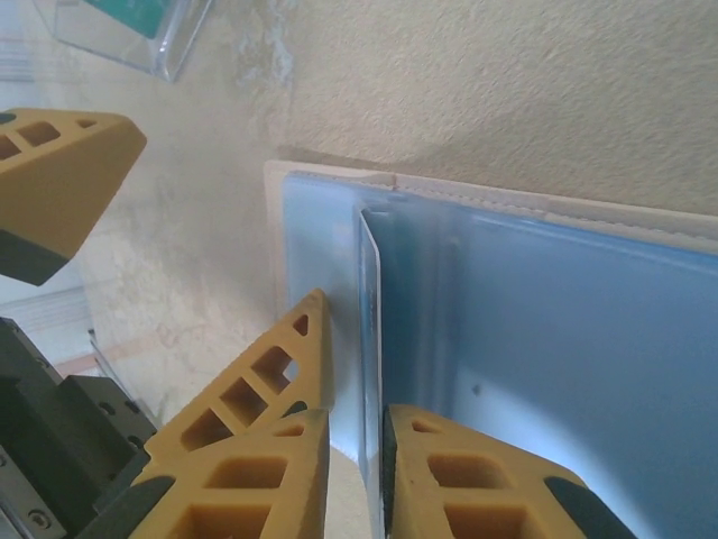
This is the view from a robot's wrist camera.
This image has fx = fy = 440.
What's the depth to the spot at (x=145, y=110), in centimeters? 25.8 cm
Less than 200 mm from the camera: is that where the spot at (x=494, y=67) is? Yep
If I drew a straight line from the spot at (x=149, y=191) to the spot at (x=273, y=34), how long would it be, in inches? 6.9 in
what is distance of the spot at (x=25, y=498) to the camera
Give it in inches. 4.3 in
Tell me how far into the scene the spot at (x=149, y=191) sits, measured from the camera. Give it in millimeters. 285 mm
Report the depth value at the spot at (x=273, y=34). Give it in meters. 0.147 m
